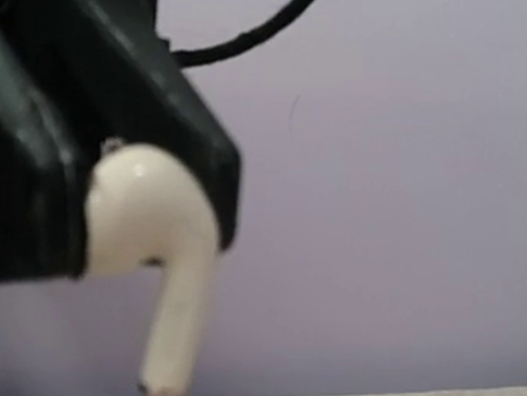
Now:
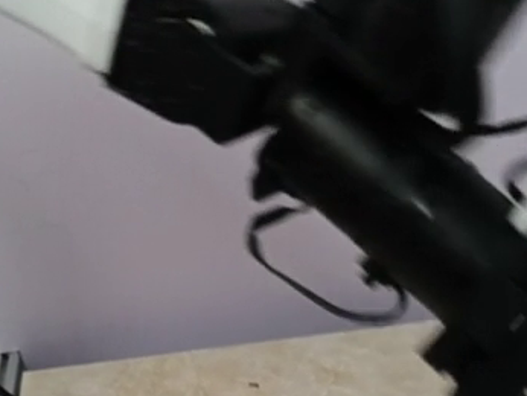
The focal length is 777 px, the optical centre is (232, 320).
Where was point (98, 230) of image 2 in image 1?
hidden
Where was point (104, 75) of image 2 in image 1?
moved
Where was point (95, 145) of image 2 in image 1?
hidden
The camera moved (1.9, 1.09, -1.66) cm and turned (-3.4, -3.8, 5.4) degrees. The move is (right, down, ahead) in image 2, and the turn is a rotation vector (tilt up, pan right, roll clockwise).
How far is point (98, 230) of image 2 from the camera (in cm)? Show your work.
Match in image 1: hidden, so can't triangulate
Estimated depth ≈ 79.5 cm
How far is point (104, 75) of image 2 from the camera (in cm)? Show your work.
Match in image 1: it moved, so can't triangulate
Estimated depth ≈ 33.5 cm
